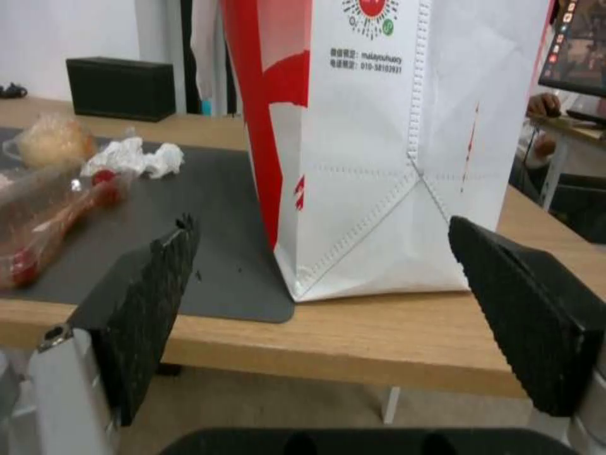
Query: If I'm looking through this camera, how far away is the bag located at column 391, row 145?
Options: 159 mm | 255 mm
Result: 255 mm
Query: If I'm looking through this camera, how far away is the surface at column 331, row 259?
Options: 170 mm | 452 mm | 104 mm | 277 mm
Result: 277 mm
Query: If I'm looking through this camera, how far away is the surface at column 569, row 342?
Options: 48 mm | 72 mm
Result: 72 mm
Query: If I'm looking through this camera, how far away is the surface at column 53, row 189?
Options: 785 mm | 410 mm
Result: 410 mm
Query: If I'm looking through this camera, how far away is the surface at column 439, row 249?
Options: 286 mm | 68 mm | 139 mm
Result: 286 mm
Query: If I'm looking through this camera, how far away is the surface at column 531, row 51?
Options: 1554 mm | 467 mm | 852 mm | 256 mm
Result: 256 mm
